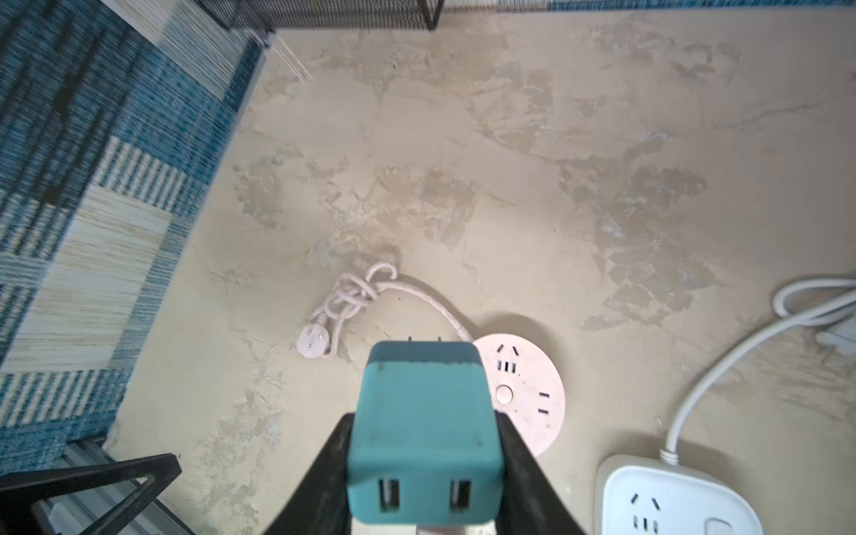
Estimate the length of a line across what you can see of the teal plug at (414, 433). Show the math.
Physical size ≈ 3.9 cm
Opposite edges: (351, 432), (498, 435)
Apparent size = √((498 - 351)² + (435 - 432)²) = 147 px
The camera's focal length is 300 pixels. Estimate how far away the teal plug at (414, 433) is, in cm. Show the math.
Distance from the camera = focal length · physical size / apparent size = 300 · 3.9 / 147 = 8.0 cm
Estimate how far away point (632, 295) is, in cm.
28.1
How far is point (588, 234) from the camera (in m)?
0.30
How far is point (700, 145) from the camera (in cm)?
29.1
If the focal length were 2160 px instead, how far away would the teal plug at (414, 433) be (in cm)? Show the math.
Distance from the camera = focal length · physical size / apparent size = 2160 · 3.9 / 147 = 57.3 cm
